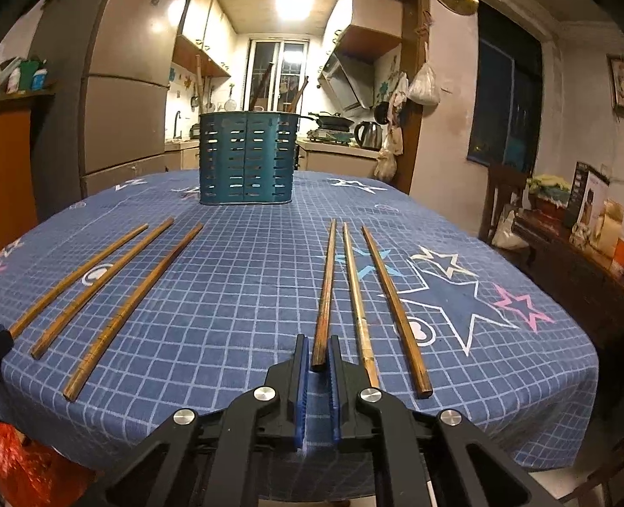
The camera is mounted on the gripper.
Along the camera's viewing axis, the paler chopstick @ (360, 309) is 0.159 m out.
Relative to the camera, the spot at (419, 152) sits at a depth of 1.295 m.
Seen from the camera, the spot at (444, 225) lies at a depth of 0.390 m.
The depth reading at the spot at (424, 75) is 1.076 m.
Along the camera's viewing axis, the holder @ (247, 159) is 0.358 m out.
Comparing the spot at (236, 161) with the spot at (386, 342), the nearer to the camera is the spot at (386, 342).
